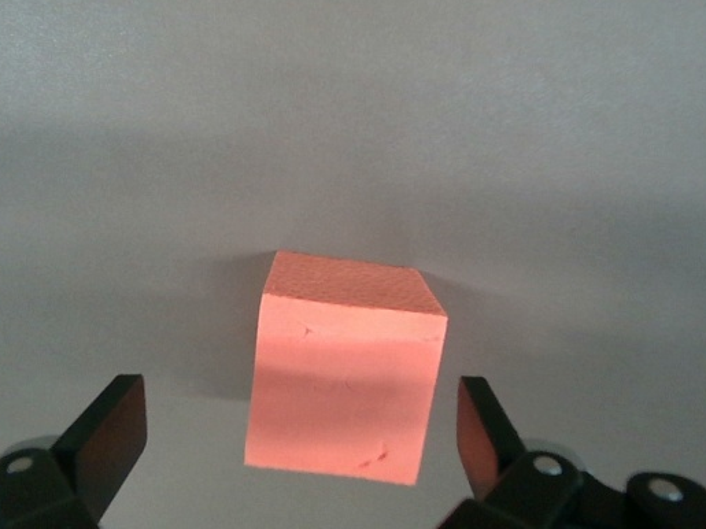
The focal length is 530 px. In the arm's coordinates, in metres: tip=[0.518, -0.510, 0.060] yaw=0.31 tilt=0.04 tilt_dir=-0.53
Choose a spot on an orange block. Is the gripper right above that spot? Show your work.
Orange block: pixel (344, 372)
Spot straight below the gripper: (301, 404)
Offset right in the image ≈ 0.014 m
Offset up in the image ≈ 0.011 m
Image right, in the arm's axes = (cos(yaw), sin(yaw)) = (cos(0.31), sin(0.31)) = (0.952, 0.305)
Image up, in the arm's axes = (-sin(yaw), cos(yaw)) = (-0.305, 0.952)
Move = offset right * image right + offset up * image up = 0.014 * (0.952, 0.305) + 0.011 * (-0.305, 0.952) = (0.010, 0.015) m
Target = tip + move = (0.518, -0.510) + (0.010, 0.015) = (0.528, -0.495) m
Length of the move = sqrt(0.010^2 + 0.015^2) = 0.018 m
Lined up (within 0.02 m)? 0.018 < 0.02, so yes
